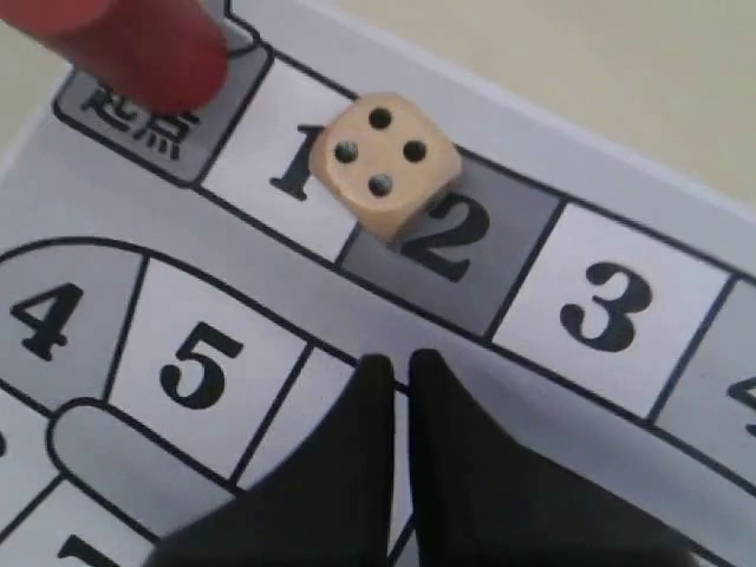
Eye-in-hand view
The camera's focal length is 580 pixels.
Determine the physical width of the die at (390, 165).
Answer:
approx. 2.9 centimetres
